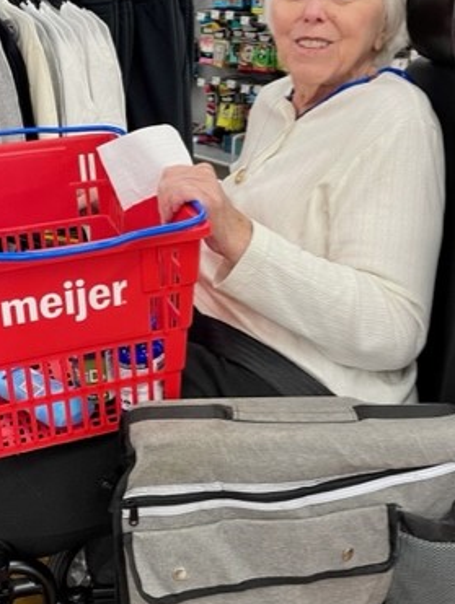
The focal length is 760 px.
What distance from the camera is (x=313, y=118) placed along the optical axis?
1.35m

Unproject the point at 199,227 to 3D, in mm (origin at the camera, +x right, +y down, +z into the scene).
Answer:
(-35, -93, 942)

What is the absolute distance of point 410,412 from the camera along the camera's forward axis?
3.49ft

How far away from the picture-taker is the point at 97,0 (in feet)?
7.46

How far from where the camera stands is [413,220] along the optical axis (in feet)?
3.85

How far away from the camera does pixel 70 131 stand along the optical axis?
1347mm

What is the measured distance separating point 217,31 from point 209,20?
12 centimetres

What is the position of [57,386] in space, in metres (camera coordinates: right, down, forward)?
(-0.23, 0.11, 1.03)

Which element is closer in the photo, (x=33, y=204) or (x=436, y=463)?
(x=436, y=463)

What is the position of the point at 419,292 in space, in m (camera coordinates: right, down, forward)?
(0.29, -0.02, 1.19)

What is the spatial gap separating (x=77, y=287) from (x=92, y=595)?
55cm

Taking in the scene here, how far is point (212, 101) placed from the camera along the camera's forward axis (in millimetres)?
4772

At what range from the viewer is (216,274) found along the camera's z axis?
4.30 feet

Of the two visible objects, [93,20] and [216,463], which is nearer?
[216,463]

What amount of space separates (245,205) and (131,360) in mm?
466

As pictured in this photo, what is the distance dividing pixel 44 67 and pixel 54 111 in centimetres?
12

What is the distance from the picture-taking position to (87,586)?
4.01ft

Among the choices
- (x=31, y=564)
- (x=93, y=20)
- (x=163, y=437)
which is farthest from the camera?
(x=93, y=20)

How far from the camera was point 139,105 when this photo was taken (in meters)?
2.57

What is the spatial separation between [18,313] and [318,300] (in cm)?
46

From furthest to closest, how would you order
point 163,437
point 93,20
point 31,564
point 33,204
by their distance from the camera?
point 93,20 > point 33,204 > point 31,564 > point 163,437

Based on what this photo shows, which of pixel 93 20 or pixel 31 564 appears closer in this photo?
pixel 31 564

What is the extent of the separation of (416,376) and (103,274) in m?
0.65
